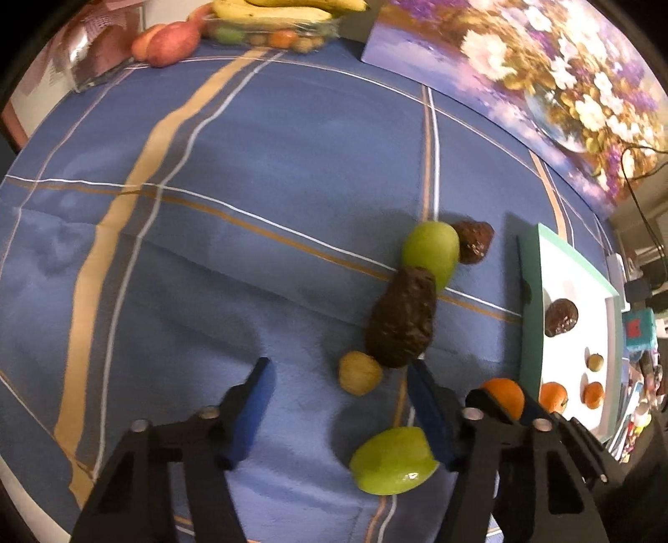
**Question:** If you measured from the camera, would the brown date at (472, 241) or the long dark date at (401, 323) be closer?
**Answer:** The long dark date

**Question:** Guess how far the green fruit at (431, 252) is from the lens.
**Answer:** About 13.9cm

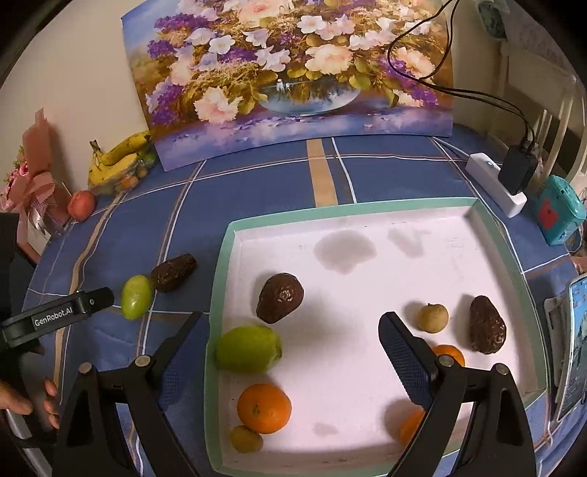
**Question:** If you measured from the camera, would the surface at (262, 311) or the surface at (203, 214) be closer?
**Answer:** The surface at (262, 311)

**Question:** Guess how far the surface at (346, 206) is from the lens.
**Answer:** About 21.6cm

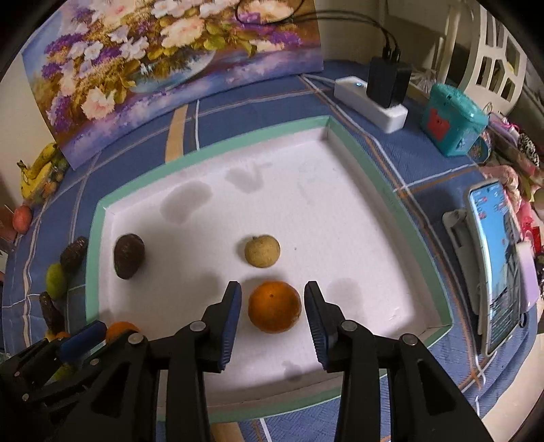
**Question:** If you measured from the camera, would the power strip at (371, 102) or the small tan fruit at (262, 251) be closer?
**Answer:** The small tan fruit

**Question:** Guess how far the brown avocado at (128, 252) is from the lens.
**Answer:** About 15.4cm

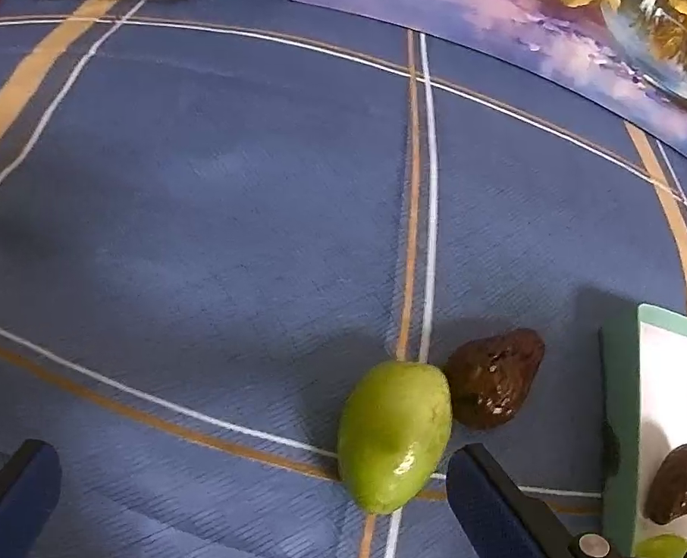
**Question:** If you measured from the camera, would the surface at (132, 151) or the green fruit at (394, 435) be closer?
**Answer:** The green fruit at (394, 435)

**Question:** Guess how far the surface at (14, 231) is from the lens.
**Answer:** About 16.5cm

